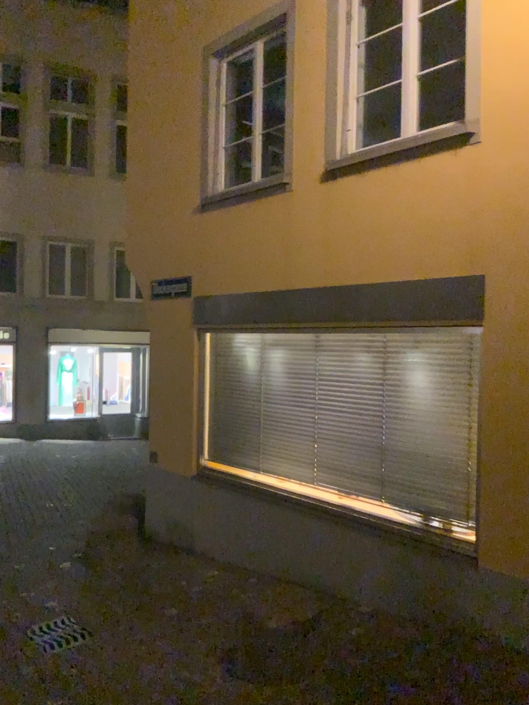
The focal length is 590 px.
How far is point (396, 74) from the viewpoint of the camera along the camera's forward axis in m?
4.47

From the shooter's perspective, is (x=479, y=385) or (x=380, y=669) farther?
(x=479, y=385)

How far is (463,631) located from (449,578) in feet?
1.03

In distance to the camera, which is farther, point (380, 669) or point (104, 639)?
point (104, 639)

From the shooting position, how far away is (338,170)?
4.60 m

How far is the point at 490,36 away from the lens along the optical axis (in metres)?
3.66

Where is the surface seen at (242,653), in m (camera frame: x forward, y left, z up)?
(3.69, 0.13, -1.93)

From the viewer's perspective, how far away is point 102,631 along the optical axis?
4.12m

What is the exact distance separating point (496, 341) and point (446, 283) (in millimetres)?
515

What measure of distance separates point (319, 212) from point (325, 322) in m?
0.89

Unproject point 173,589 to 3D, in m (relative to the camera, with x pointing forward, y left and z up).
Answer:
(4.80, 0.73, -1.99)

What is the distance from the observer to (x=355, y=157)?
447 cm

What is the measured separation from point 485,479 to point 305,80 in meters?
3.45

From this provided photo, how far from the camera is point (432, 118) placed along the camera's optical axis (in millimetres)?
4125

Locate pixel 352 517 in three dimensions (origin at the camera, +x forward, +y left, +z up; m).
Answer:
(4.54, -0.69, -1.33)

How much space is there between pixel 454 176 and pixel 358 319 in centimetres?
122

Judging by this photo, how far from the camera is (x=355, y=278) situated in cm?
449

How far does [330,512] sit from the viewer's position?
473 cm

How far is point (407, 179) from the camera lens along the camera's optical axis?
4.14 m

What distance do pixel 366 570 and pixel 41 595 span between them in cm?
260
